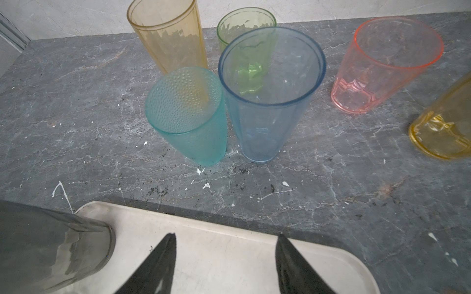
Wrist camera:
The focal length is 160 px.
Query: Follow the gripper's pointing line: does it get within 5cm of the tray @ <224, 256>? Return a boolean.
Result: false
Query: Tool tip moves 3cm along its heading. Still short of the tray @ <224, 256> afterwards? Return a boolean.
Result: true
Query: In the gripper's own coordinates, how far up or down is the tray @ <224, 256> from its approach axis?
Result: down: 11.3cm
